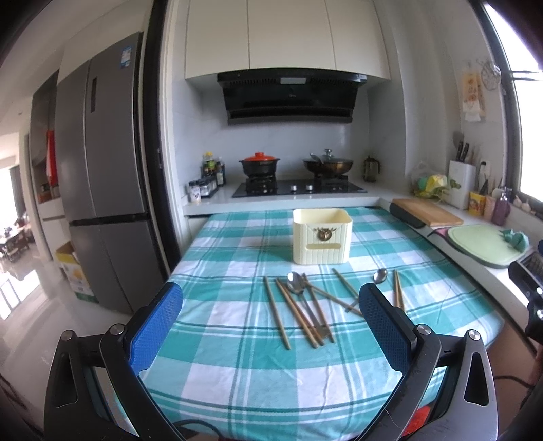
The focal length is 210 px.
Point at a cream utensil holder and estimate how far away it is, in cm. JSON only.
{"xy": [321, 231], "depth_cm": 53.0}
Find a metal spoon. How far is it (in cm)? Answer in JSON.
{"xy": [295, 281], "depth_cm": 47.9}
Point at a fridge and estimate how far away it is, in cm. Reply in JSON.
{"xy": [100, 164], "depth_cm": 84.4}
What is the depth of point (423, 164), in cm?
96.6
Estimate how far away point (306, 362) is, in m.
0.288
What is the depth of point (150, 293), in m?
1.132
